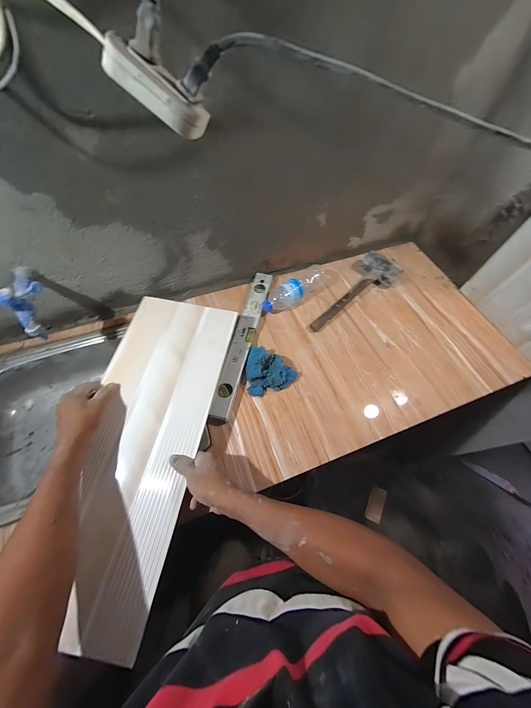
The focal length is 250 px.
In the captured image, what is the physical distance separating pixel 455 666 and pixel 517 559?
158.3 cm

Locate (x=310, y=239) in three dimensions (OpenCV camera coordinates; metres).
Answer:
(0.131, -0.333, 0.729)

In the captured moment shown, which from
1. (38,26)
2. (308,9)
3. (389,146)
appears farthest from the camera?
(389,146)

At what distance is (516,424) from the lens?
0.739m

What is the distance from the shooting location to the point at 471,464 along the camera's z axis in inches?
58.12

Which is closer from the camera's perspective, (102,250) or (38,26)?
(38,26)

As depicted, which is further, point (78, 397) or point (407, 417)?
point (407, 417)

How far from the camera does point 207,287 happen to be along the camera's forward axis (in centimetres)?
76.1

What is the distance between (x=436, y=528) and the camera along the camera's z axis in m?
1.124

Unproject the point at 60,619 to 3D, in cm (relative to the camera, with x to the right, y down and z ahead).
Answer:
(-24.1, 31.2, 29.6)

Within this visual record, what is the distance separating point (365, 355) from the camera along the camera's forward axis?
0.640 m

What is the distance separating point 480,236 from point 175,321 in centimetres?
85.9

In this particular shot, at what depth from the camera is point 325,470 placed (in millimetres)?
1399

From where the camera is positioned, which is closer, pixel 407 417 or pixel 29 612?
pixel 29 612

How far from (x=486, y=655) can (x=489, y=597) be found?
138.9 cm

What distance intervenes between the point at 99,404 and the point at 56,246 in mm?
348

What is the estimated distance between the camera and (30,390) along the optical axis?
26.89 inches

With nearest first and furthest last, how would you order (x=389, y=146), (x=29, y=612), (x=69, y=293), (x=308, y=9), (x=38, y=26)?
(x=29, y=612) → (x=38, y=26) → (x=308, y=9) → (x=389, y=146) → (x=69, y=293)

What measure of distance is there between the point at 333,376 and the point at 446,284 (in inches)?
20.31

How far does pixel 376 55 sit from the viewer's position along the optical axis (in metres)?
0.466

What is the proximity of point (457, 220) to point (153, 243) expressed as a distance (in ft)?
2.801

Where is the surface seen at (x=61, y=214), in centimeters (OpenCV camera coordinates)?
(-37.9, -26.1, 47.5)

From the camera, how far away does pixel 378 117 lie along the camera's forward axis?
1.655 ft
